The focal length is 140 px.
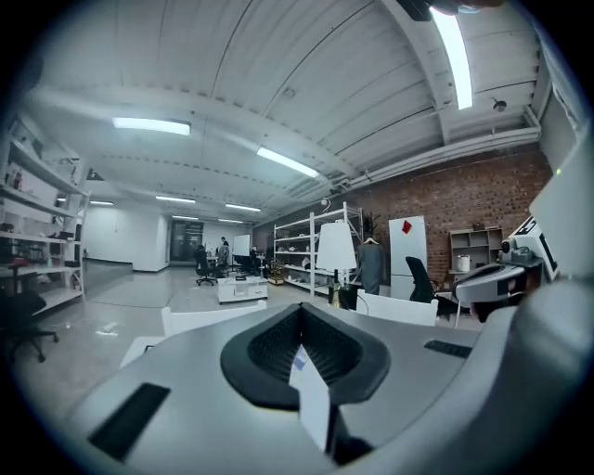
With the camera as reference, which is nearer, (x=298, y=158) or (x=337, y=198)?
(x=298, y=158)

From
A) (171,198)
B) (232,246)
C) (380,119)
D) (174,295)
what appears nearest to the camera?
(380,119)

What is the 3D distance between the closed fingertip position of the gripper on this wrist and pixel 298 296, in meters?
3.276

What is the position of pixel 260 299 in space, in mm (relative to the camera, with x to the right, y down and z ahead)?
(-810, 1362, 2793)

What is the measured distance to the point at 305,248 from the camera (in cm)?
439.7

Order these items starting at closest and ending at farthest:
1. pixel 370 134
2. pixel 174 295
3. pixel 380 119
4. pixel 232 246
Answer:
pixel 380 119, pixel 370 134, pixel 174 295, pixel 232 246

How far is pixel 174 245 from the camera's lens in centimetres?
484.0

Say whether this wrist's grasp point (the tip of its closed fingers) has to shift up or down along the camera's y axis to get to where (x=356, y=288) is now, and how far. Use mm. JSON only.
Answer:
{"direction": "down", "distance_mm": 771}

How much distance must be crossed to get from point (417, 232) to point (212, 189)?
16.590ft

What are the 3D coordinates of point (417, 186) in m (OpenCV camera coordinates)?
(2.196, -0.904, 2.051)

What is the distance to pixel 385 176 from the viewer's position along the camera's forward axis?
2.370m

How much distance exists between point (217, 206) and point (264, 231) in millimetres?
2107

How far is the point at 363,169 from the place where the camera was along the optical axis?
9.467ft

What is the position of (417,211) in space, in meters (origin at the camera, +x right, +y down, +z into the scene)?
(2.145, -0.447, 2.063)

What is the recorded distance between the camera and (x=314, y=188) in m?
3.383

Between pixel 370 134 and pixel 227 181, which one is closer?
pixel 370 134

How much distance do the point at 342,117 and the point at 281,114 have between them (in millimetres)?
849

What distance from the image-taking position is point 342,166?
8.742ft

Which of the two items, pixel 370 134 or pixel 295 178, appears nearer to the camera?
pixel 370 134

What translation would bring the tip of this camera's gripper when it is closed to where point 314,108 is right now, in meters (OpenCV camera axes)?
(0.204, -1.753, 1.360)

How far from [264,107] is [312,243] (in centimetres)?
277.0

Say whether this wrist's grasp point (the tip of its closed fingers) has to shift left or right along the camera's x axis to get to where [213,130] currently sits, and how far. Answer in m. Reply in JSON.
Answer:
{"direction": "left", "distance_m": 1.359}

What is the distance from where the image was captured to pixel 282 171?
10.158 ft

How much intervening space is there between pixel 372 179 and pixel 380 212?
0.708 m

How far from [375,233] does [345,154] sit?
5.364 feet

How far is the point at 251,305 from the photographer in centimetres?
243.7

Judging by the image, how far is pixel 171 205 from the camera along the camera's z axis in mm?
4365
